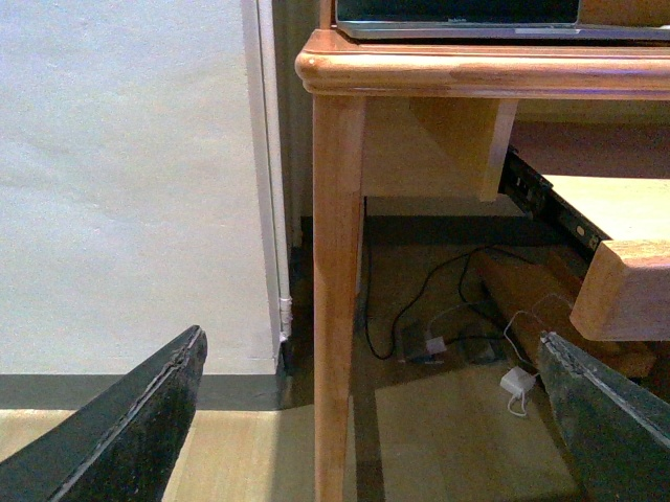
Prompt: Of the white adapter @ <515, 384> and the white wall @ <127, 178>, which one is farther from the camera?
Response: the white adapter

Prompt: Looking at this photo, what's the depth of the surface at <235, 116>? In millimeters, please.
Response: approximately 585 millimeters

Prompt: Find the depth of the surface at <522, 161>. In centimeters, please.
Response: approximately 31.4 centimeters

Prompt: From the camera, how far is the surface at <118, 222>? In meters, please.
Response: approximately 0.663 meters

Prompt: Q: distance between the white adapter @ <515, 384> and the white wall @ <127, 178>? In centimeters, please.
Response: approximately 91.9 centimeters

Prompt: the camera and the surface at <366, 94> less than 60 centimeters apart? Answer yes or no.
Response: yes

